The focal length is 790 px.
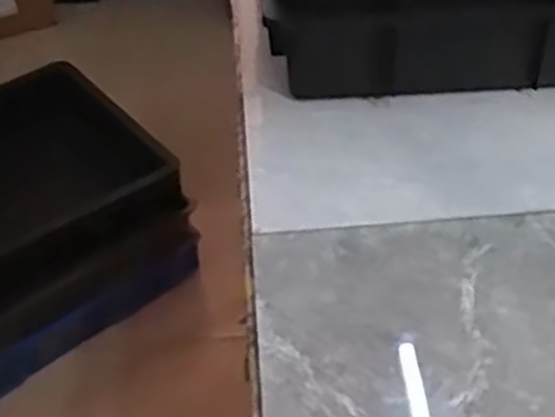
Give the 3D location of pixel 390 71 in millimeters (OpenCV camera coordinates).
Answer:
(91, -111, 631)

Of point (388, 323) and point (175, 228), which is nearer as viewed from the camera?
point (388, 323)

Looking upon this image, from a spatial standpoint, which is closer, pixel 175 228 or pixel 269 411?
pixel 269 411

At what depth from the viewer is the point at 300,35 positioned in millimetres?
623

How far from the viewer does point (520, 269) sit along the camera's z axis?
52.3cm

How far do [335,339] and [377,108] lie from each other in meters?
0.24

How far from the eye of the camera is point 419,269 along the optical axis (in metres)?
0.53

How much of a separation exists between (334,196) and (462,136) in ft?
0.40

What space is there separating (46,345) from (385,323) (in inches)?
51.90

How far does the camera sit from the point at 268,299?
514 mm

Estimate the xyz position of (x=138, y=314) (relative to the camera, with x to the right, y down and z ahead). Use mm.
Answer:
(-298, 229, 1738)

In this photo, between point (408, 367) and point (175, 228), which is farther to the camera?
point (175, 228)

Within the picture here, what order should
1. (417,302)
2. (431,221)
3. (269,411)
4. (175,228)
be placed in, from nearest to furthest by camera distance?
1. (269,411)
2. (417,302)
3. (431,221)
4. (175,228)

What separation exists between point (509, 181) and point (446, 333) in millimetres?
154

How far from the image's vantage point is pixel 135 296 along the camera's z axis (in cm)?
172.4

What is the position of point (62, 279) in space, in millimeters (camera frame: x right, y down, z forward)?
(-430, 142, 1626)

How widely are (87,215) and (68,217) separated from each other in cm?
3.6

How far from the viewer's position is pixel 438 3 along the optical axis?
0.59 metres

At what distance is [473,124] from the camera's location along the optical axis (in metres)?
0.63

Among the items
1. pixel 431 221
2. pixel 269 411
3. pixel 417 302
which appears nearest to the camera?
pixel 269 411

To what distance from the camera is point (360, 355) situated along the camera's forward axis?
478mm

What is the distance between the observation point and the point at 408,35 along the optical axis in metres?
0.60

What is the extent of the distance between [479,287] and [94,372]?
1.35 metres
